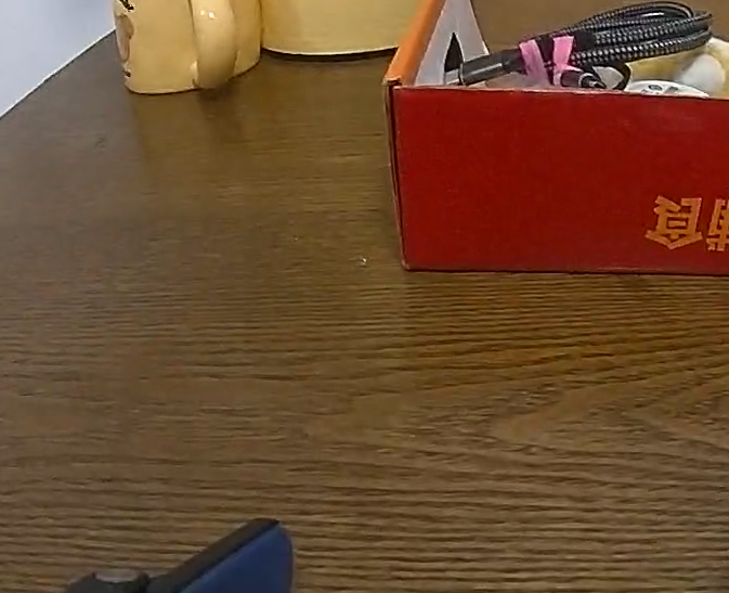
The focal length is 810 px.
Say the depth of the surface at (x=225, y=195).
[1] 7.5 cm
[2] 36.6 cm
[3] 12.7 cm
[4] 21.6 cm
2
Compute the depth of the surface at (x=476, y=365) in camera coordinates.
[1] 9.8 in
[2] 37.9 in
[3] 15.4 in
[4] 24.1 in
1
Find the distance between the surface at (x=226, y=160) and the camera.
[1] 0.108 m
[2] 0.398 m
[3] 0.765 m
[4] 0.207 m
2
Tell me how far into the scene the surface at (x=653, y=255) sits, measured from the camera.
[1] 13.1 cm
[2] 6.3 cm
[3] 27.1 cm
3
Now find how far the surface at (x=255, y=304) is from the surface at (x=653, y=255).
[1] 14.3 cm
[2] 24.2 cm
1
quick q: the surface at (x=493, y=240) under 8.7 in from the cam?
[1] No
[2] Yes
1
